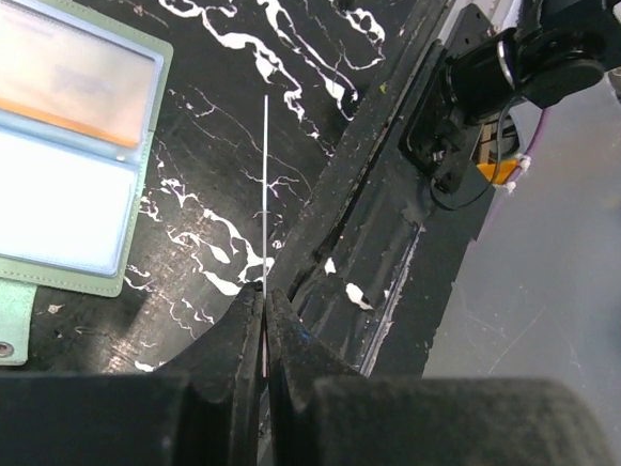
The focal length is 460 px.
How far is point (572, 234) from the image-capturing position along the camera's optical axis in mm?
524

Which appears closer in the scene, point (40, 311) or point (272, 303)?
point (272, 303)

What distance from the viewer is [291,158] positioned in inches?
12.97

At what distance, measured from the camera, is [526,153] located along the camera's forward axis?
19.17 inches

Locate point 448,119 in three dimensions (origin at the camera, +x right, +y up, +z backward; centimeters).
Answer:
(12.1, 10.1, -42.1)

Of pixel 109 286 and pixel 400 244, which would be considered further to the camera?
pixel 400 244

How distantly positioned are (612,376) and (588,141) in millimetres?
270

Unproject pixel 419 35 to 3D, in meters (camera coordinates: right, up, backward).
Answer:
(0.099, 0.181, -0.434)

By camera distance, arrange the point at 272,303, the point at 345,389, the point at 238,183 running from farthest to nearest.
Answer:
the point at 238,183, the point at 272,303, the point at 345,389

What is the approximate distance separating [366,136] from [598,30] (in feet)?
0.538

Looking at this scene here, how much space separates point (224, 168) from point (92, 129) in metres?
0.085

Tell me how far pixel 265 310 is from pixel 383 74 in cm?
32.8

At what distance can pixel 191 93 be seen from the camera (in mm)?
292

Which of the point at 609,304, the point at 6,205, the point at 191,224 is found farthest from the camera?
the point at 609,304

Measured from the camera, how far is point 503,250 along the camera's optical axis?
1.478ft

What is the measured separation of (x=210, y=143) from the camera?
11.58 inches

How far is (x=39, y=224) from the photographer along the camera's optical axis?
0.730 feet

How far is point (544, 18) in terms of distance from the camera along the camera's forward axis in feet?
1.117

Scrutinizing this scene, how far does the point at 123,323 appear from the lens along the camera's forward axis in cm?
24.7

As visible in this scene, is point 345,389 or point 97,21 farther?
point 97,21

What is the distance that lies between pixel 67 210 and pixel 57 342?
0.069 meters

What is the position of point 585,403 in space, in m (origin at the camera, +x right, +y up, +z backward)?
(0.280, -0.175, -0.492)

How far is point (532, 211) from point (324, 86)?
0.267 m
